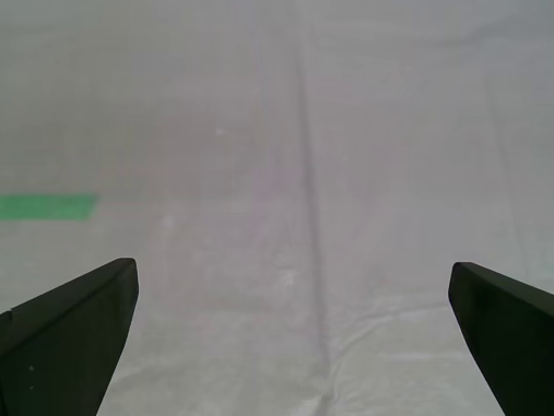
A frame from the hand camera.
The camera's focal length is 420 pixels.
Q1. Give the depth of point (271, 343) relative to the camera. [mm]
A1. 288 millimeters.

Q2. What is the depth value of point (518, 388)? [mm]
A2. 85 millimeters.

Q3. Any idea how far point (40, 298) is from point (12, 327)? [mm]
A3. 12 millimeters.

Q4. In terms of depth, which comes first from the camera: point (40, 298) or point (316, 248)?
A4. Point (40, 298).

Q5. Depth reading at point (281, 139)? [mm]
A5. 335 millimeters.

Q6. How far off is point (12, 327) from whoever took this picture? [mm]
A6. 66 millimeters.

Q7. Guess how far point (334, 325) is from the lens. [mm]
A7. 298 millimeters.

